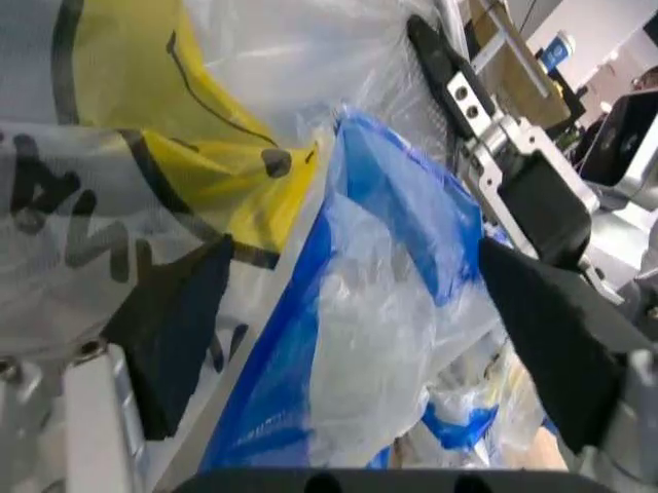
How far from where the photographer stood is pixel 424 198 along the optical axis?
0.132m

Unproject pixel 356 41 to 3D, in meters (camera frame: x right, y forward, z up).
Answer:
(0.016, 0.191, 0.089)

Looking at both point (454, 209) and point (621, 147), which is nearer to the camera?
point (454, 209)

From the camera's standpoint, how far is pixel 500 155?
179 millimetres

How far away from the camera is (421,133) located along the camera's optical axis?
0.657ft

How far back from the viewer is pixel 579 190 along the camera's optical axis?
15.9cm

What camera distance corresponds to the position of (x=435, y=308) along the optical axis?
0.138 m

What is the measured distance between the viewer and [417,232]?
13.1cm

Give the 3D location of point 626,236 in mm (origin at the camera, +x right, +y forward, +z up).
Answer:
(156, 174, 4)

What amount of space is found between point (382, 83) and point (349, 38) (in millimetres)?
27

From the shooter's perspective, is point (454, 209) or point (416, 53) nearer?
point (454, 209)

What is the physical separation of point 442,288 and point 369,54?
0.377 feet

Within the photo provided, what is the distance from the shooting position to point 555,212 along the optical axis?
161 mm

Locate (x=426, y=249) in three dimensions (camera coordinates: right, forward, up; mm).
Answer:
(39, 132, 0)

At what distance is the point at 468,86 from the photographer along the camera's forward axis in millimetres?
184

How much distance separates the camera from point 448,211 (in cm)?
13.6

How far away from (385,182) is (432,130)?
0.293 ft

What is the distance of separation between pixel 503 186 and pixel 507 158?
0.011 metres

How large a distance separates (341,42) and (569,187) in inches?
5.13

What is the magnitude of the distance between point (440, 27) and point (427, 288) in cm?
13.0
